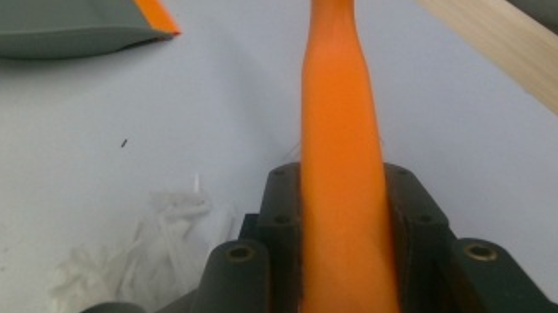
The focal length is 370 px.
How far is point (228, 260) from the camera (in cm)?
6.9
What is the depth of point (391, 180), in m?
0.10
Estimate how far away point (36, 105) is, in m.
0.20
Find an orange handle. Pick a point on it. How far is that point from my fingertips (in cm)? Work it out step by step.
Where the fingertips would meet: pixel (335, 193), depth ≈ 11.2 cm
Orange handle: pixel (350, 312), depth ≈ 7.6 cm
Ahead = object depth − fingertip depth = 7.6 − 11.2 = -3.6 cm
Right of the fingertips ≈ 0.0 cm
Down from the fingertips ≈ 2.2 cm
Total distance = √(ahead² + right² + down²) = √((-3.6)² + 0.0² + 2.2²) = 4.2 cm
